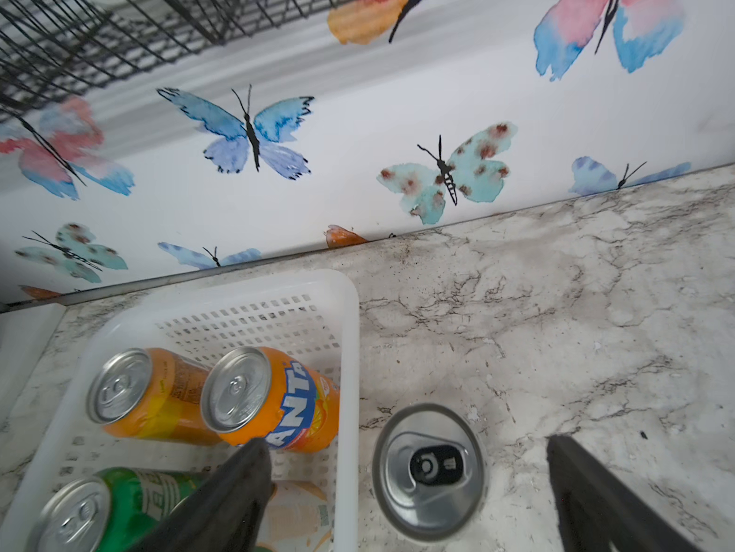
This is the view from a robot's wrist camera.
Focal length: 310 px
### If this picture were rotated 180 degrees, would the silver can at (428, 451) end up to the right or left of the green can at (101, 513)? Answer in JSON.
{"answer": "left"}

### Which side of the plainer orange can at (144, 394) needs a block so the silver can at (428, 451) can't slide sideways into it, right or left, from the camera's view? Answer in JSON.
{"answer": "right"}

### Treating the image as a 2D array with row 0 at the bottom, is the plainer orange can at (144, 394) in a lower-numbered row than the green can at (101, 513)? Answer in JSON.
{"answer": "no"}

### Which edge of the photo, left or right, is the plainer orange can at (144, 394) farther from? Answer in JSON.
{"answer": "right"}

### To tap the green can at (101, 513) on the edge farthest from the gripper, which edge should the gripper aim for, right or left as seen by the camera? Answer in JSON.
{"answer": "left"}

